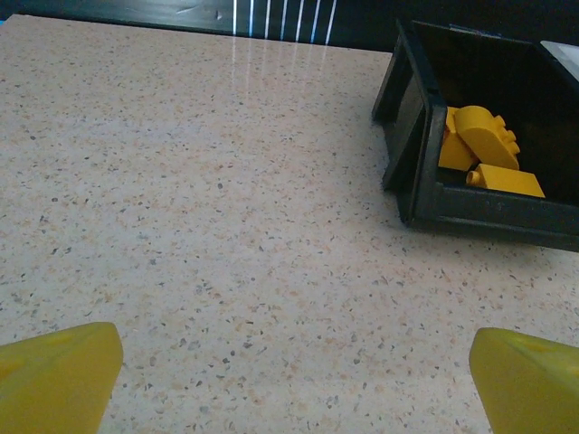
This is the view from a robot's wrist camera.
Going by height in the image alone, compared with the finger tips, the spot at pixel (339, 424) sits lower.
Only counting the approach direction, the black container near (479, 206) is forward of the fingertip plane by 11.3 cm.
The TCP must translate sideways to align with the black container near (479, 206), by 10.4 cm to the right.
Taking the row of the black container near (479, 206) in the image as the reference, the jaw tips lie below it.
